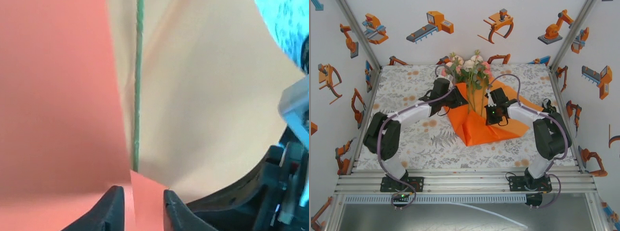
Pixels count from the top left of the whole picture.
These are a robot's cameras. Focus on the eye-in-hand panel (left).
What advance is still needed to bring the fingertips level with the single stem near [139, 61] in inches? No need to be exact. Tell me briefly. 7 inches along the approach axis.
